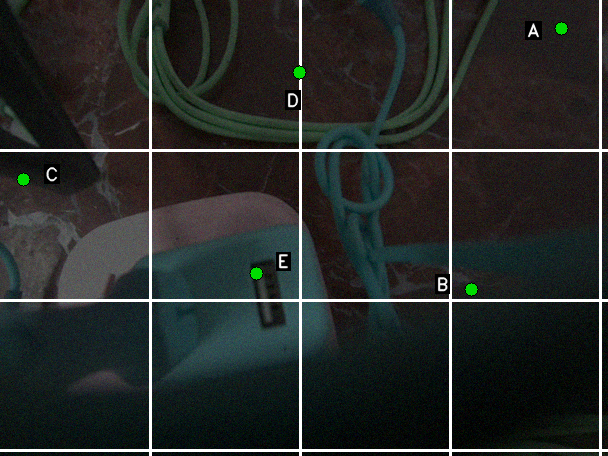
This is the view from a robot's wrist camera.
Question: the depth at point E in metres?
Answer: 0.058 m

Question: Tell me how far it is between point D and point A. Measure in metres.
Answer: 0.129 m

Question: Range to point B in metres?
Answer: 0.143 m

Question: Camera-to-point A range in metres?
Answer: 0.163 m

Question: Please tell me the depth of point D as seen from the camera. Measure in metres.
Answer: 0.147 m

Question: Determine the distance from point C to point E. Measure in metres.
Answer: 0.081 m

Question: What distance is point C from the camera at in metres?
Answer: 0.077 m

